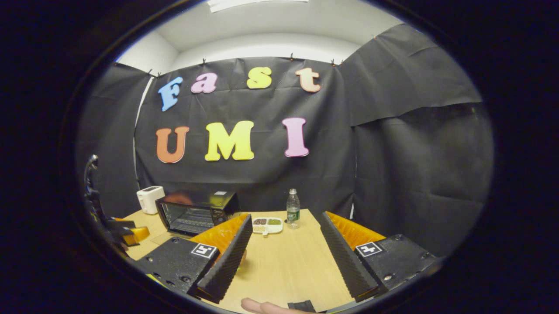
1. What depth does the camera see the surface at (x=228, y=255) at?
Depth: 68 mm.
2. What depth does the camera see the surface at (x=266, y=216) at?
Depth: 783 mm.
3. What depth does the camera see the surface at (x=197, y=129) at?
Depth: 866 mm.
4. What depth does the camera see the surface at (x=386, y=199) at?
Depth: 612 mm.
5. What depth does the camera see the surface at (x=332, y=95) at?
Depth: 957 mm.
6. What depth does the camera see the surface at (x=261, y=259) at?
Depth: 372 mm.
